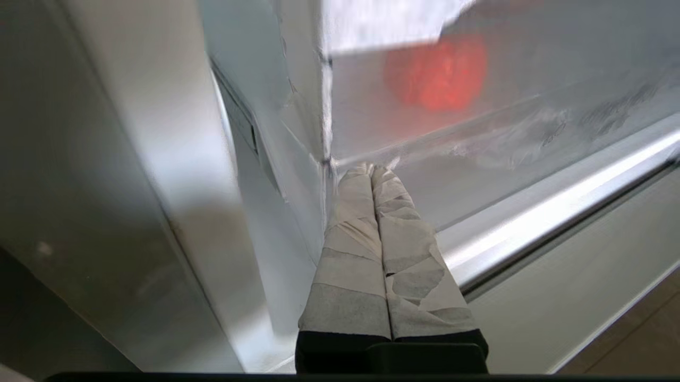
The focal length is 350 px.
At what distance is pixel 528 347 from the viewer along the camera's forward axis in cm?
20.7

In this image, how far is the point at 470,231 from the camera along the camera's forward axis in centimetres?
21.3
